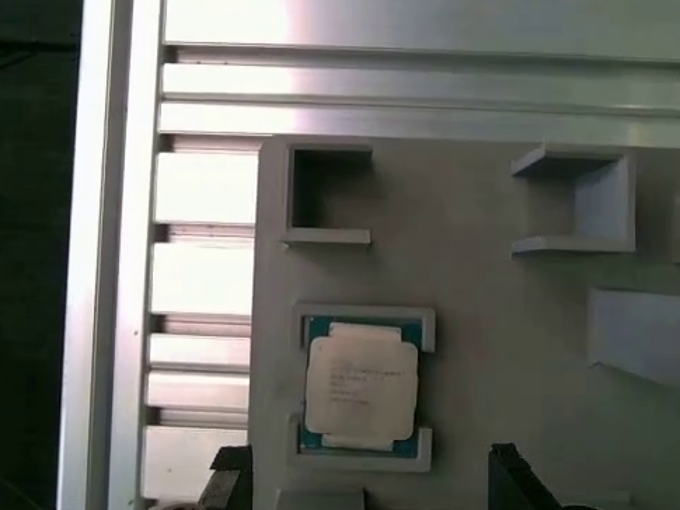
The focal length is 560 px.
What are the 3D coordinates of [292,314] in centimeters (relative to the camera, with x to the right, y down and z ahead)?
(-2.0, 2.4, 23.0)

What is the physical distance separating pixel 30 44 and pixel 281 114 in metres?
0.97

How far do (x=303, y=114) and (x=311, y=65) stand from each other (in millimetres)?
23

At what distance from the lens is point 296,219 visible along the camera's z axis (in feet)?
0.68

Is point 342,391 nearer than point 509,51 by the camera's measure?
Yes

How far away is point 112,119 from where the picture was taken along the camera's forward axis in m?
0.25

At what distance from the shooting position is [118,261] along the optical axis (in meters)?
0.24

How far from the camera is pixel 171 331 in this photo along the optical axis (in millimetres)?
245

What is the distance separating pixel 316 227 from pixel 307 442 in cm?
8.7

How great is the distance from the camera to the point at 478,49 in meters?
0.24

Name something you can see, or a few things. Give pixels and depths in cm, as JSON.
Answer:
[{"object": "tabletop", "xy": [452, 23], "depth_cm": 24.4}, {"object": "plain grey holder", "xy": [508, 322], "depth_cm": 23.4}, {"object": "cpu", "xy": [362, 386], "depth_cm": 21.9}]

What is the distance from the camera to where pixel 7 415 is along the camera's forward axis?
1.08 metres

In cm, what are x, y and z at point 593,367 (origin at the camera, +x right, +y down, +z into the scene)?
(10.6, 4.7, 23.3)

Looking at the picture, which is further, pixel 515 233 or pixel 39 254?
pixel 39 254

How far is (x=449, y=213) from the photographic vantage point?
0.23 m

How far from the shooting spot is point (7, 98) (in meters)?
1.11

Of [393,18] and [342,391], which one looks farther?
[393,18]

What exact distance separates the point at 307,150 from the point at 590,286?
0.13 m
